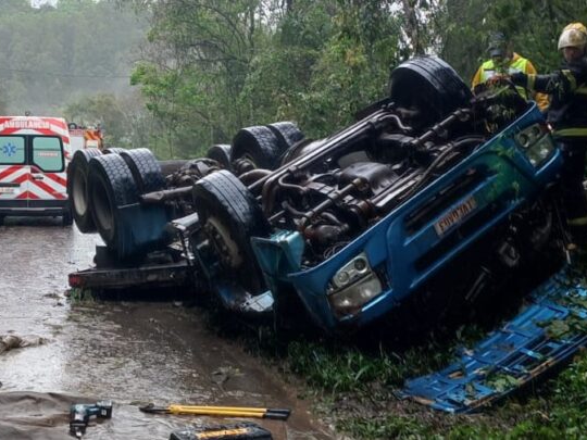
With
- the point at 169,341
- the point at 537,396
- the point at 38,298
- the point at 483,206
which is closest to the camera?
the point at 537,396

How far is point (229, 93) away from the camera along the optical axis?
29304mm

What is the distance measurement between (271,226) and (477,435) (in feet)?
8.66

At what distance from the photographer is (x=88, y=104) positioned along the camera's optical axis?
61.3 m

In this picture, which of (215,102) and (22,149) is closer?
(22,149)

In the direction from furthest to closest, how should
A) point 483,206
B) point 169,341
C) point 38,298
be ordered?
point 38,298 → point 169,341 → point 483,206

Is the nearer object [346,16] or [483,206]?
[483,206]

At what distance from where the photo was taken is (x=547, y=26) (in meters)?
9.01

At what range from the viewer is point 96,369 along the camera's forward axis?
268 inches

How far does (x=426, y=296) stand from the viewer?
668 centimetres

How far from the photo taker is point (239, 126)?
29.2 meters

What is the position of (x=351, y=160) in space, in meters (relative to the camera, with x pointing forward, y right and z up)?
(7.76, 0.49, 0.50)

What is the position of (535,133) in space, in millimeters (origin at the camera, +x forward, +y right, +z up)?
(6974, 1816, 653)

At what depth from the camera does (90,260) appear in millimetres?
13213

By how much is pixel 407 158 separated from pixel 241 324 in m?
2.11

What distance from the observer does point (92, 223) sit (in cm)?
1028

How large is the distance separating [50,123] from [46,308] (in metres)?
9.91

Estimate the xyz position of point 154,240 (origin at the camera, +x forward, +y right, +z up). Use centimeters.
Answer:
(942, -140, -21)

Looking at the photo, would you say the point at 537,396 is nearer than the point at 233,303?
Yes

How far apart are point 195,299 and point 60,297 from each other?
1.53m

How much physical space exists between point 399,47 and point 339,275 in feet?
22.7

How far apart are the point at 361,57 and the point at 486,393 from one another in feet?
33.3

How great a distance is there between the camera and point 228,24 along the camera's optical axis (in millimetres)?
29242
